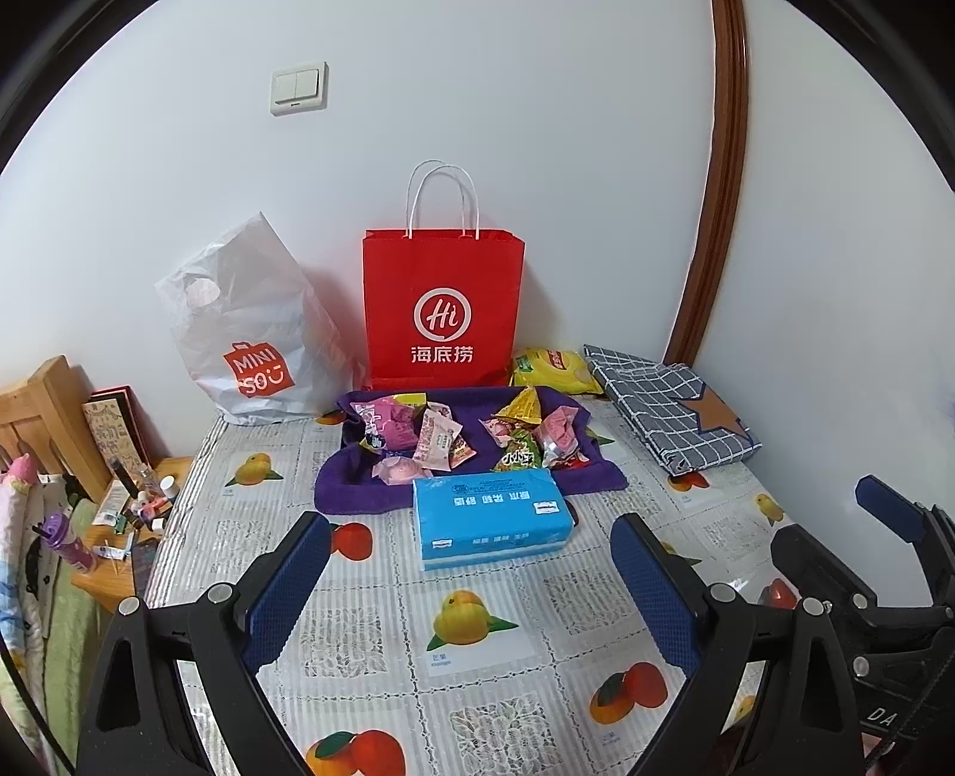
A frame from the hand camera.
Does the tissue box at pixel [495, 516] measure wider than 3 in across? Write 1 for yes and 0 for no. 1
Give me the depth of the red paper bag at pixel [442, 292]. 50.5 cm.
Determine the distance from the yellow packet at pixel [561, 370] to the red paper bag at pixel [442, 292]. 27.2 cm.
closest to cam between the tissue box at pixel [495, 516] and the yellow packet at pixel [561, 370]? The tissue box.
